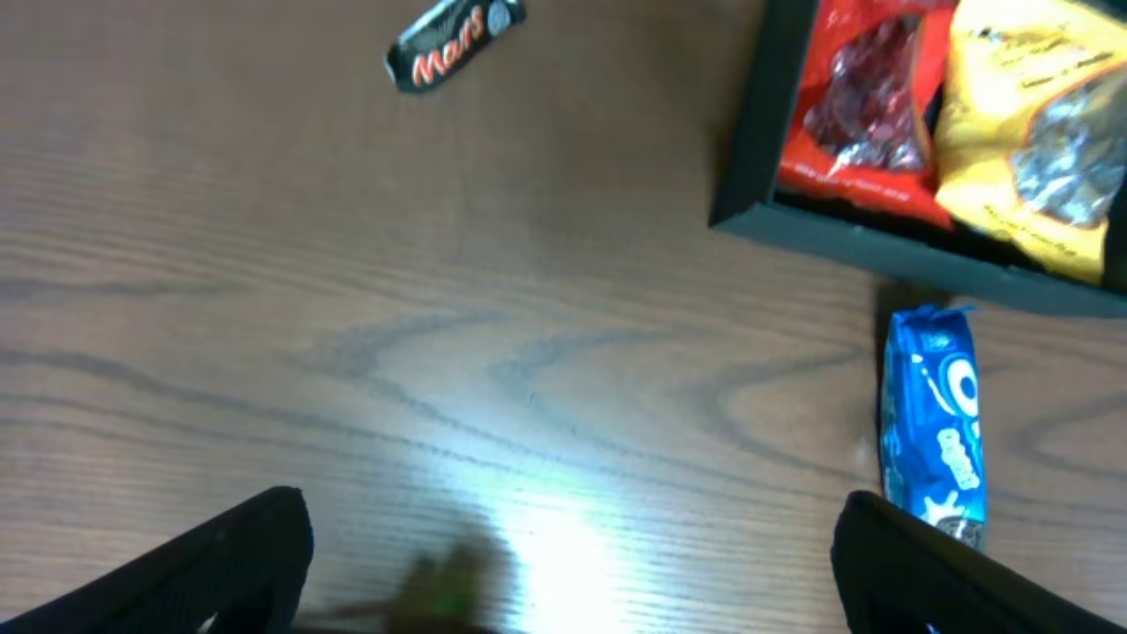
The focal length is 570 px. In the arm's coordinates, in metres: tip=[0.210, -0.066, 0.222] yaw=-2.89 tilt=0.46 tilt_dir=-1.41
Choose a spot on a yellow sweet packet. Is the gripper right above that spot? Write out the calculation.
Yellow sweet packet: at (1031, 134)
Where the gripper would land: (547, 375)
Offset right in the picture ≈ 0.237 m
Offset up in the picture ≈ 0.125 m
Picture right, in the arm's axes = (cos(yaw), sin(yaw)) = (cos(-2.89), sin(-2.89)) = (-0.969, -0.249)
Picture up, in the arm's axes = (-sin(yaw), cos(yaw)) = (0.249, -0.969)
Move = offset right · picture right + offset up · picture up = 0.237 · (-0.969, -0.249) + 0.125 · (0.249, -0.969) = (-0.199, -0.180) m
New position = tip + move = (0.210, -0.066) + (-0.199, -0.180) = (0.011, -0.246) m
Distance to move = √((-0.199)² + (-0.180)²) = 0.268 m
Lined up (within 0.02 m)? 0.268 ≥ 0.02, so no
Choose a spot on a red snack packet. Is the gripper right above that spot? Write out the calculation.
Red snack packet: at (858, 152)
Where the gripper would land: (547, 375)
Offset right in the picture ≈ 0.155 m
Offset up in the picture ≈ 0.118 m
Picture right, in the arm's axes = (cos(yaw), sin(yaw)) = (cos(-2.89), sin(-2.89)) = (-0.969, -0.249)
Picture up, in the arm's axes = (-sin(yaw), cos(yaw)) = (0.249, -0.969)
Move = offset right · picture right + offset up · picture up = 0.155 · (-0.969, -0.249) + 0.118 · (0.249, -0.969) = (-0.121, -0.153) m
New position = tip + move = (0.210, -0.066) + (-0.121, -0.153) = (0.089, -0.219) m
Distance to move = √((-0.121)² + (-0.153)²) = 0.195 m
Lined up (within 0.02 m)? 0.195 ≥ 0.02, so no
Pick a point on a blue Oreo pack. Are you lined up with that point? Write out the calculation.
Blue Oreo pack: at (928, 393)
Where the gripper would land: (547, 375)
Offset right in the picture ≈ 0.198 m
Offset up in the picture ≈ -0.004 m
Picture right, in the arm's axes = (cos(yaw), sin(yaw)) = (cos(-2.89), sin(-2.89)) = (-0.969, -0.249)
Picture up, in the arm's axes = (-sin(yaw), cos(yaw)) = (0.249, -0.969)
Move = offset right · picture right + offset up · picture up = 0.198 · (-0.969, -0.249) + (-0.004) · (0.249, -0.969) = (-0.193, -0.045) m
New position = tip + move = (0.210, -0.066) + (-0.193, -0.045) = (0.017, -0.111) m
Distance to move = √((-0.193)² + (-0.045)²) = 0.198 m
Lined up (within 0.02 m)? 0.198 ≥ 0.02, so no
